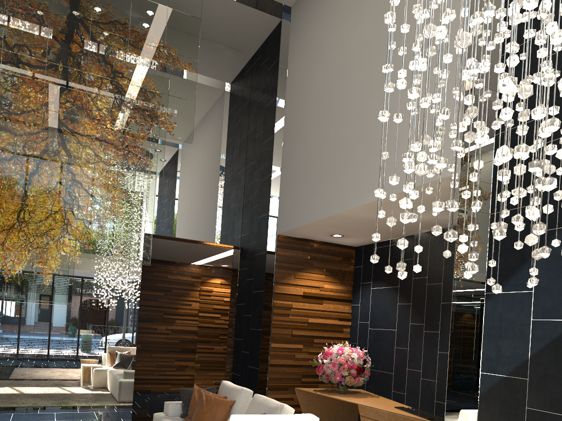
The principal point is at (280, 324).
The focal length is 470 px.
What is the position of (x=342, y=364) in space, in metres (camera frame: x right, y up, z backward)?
(0.77, -0.51, -5.94)

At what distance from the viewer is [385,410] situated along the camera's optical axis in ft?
16.1

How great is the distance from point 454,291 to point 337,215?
6.61ft

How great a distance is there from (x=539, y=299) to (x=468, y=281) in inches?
23.0

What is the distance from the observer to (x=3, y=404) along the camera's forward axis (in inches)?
247

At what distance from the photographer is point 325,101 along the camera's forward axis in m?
5.50

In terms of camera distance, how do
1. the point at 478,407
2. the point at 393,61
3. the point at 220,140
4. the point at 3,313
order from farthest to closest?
the point at 220,140 → the point at 3,313 → the point at 393,61 → the point at 478,407

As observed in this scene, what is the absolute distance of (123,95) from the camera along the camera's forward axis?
5974 millimetres

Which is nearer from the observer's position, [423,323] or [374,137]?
[374,137]

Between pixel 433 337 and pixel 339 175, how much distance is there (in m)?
2.14

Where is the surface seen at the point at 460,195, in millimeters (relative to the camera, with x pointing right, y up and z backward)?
(1357, 975, -3583)

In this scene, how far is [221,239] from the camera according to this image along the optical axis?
755 centimetres

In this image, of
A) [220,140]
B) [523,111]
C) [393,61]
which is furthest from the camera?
[220,140]

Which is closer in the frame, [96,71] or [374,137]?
[374,137]

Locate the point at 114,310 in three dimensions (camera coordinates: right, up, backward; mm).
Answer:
(-2413, 196, -6855)

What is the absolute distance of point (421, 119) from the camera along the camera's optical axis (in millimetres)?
4018

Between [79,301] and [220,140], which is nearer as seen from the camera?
[79,301]

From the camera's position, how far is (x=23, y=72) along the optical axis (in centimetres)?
548

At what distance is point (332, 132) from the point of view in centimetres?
532

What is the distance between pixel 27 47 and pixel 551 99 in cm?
558

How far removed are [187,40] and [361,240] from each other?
139 inches

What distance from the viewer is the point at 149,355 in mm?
9961

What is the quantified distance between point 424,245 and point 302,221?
1.51 m
